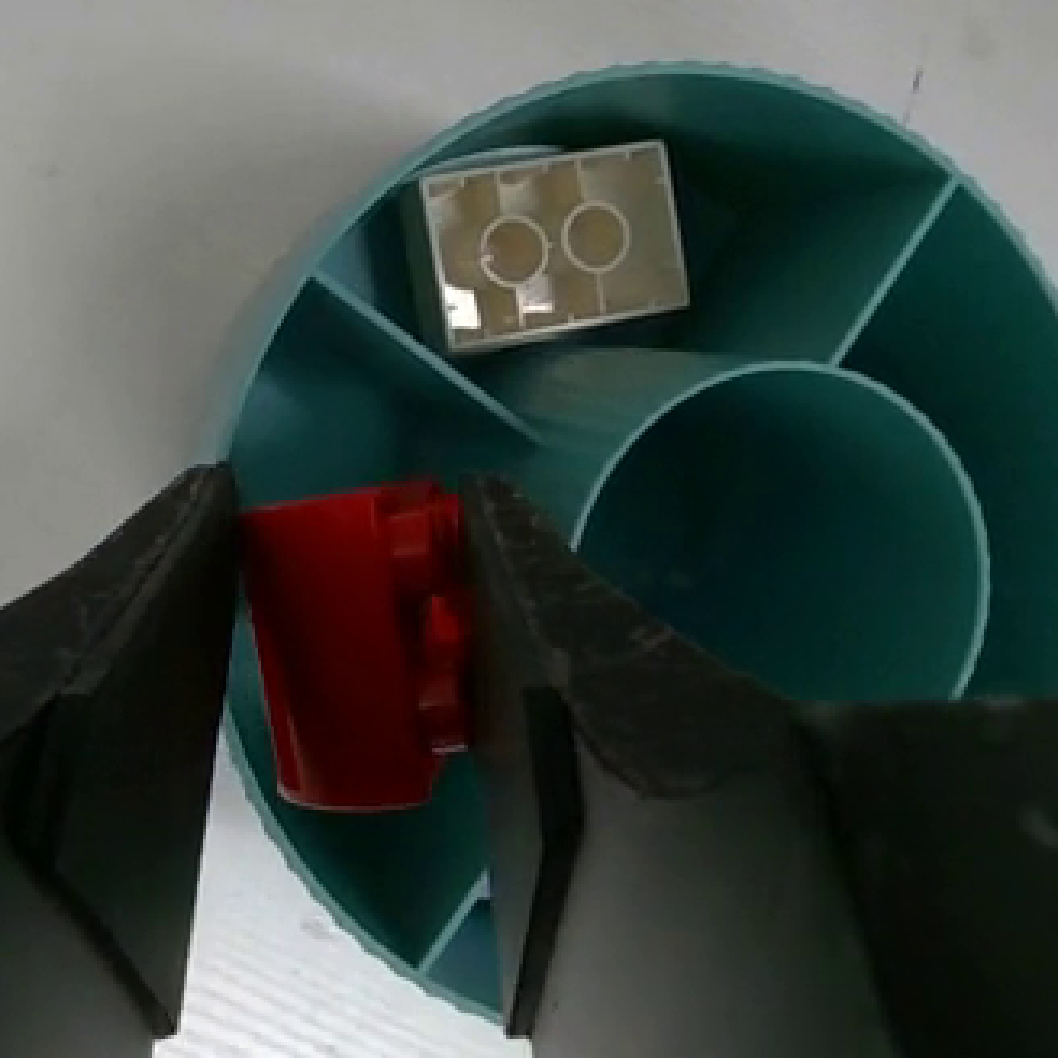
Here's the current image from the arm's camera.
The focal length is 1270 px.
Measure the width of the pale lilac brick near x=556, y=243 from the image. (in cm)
3.3 cm
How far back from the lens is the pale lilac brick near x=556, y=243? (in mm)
234 mm
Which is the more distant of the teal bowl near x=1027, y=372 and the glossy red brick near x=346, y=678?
The teal bowl
